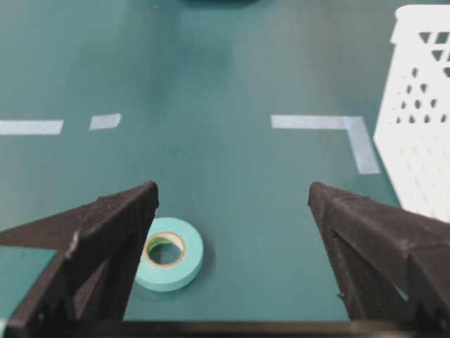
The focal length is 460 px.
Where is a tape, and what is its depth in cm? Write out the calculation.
Pixel: (153, 276)
Endpoints: (162, 292), (182, 221)
Size in the image = sqrt((182 - 162)**2 + (292 - 221)**2) = 74 px
Real size ~ 5.3 cm
Distance from the camera = focal length * real size / size in the image = 460 * 5.3 / 74 = 32.9 cm
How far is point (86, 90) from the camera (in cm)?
45.0
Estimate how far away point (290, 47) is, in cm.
51.3
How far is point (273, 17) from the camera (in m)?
0.556
